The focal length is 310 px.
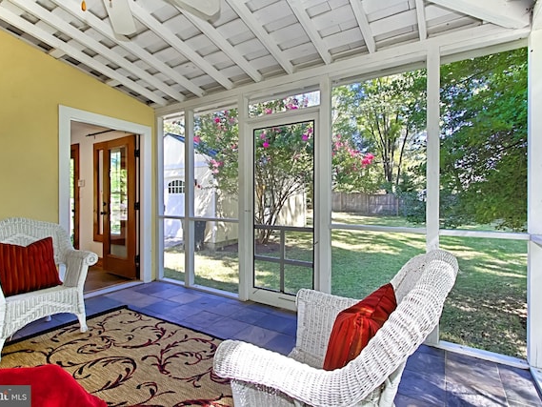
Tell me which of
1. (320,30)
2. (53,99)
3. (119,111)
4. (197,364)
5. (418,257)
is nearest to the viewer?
(418,257)

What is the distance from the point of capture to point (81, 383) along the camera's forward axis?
2014mm

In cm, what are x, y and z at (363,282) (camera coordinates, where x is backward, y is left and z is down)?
(-303, -91, 77)

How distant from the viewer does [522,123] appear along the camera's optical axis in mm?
2364

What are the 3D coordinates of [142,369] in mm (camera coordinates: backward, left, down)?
(-2189, 912, 1177)

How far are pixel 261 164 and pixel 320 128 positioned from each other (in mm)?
856

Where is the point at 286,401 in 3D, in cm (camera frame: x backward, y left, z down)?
(-122, -6, 78)

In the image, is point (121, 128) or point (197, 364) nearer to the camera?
point (197, 364)

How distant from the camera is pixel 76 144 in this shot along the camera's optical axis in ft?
18.3

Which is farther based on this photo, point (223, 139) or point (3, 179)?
point (223, 139)

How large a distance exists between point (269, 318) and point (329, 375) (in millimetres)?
2229

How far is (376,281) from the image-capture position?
295 cm

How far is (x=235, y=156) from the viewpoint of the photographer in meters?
3.92

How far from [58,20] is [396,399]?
413cm

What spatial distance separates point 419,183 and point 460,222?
1.48 ft

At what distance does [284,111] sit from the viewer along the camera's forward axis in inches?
135

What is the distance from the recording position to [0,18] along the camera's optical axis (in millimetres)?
2911

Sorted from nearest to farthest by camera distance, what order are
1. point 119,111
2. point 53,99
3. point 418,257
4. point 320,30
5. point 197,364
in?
point 418,257 → point 197,364 → point 320,30 → point 53,99 → point 119,111

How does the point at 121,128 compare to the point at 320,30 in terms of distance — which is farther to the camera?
the point at 121,128

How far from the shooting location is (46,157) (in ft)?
11.1

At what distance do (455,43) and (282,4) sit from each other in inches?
56.2

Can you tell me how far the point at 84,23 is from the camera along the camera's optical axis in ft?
9.69

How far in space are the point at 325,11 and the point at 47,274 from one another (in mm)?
3287
